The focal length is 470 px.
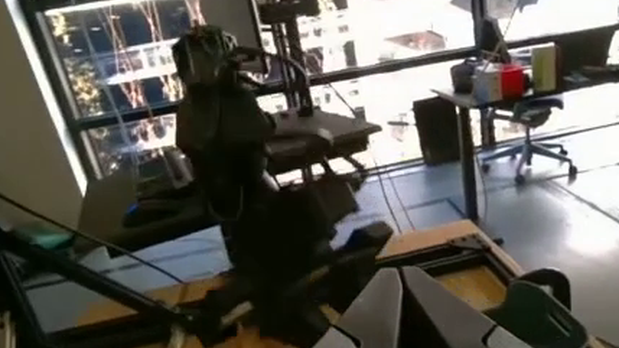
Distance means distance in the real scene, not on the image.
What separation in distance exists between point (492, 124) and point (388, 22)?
3.831ft

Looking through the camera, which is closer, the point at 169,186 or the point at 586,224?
the point at 169,186

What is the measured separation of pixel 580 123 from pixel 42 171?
4204 millimetres

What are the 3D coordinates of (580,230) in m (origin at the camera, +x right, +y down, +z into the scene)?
(1.529, 0.314, 2.451)

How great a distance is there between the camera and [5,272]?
69.6 cm

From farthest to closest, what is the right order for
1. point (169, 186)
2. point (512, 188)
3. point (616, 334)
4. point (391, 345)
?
point (512, 188) > point (616, 334) > point (169, 186) > point (391, 345)

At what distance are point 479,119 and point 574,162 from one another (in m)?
0.808

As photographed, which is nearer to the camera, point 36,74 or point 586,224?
point 586,224

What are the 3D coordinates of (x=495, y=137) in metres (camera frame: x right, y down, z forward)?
(1.547, -0.300, 3.739)

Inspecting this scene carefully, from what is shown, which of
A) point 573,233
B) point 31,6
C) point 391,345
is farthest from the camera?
point 31,6

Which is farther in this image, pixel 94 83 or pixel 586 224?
pixel 94 83

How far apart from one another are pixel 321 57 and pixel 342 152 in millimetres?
2663

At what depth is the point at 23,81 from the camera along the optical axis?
335.3cm

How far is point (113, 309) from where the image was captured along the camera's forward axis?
2.753 feet

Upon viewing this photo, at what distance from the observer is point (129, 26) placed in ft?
11.598

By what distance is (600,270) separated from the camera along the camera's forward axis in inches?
80.85

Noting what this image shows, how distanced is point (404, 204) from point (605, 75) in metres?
1.501

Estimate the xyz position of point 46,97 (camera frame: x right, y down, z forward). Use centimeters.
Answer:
(-179.5, -52.0, 344.7)

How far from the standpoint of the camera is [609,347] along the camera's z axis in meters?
1.605

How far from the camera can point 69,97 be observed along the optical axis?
362.6cm

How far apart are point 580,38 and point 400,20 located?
1528mm

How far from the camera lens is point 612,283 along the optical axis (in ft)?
6.372

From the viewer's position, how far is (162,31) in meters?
3.552
